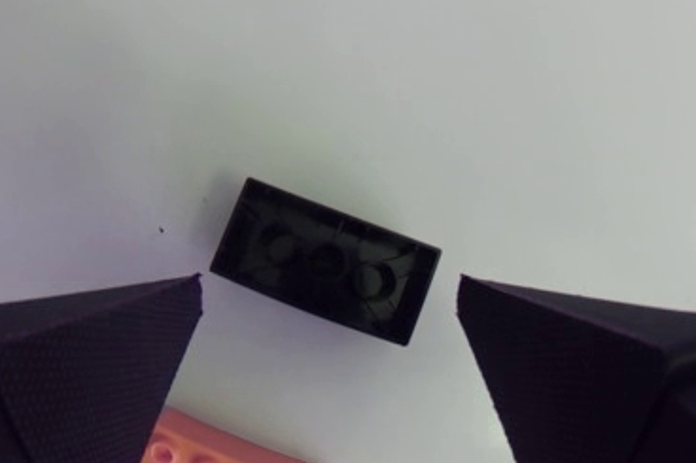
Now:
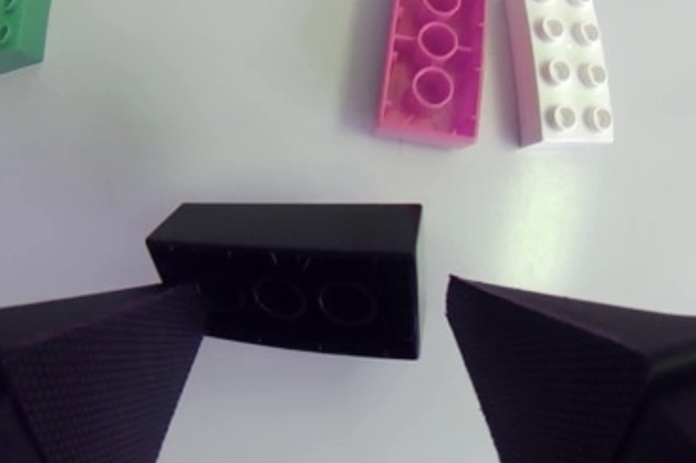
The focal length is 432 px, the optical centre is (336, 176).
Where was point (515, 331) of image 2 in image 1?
on the gripper
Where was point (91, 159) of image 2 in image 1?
out of view
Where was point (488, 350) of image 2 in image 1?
on the gripper
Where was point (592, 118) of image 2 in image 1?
out of view
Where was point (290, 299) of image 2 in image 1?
on the gripper
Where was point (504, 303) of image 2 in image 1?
on the gripper
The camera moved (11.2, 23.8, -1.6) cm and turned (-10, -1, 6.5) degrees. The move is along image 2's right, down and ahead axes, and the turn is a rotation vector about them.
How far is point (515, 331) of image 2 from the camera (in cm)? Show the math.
Match in image 1: it moves with the camera, so can't triangulate
Depth ≈ 7.7 cm
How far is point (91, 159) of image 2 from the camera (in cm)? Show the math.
Match in image 1: out of view, so can't triangulate
Depth ≈ 15.1 cm
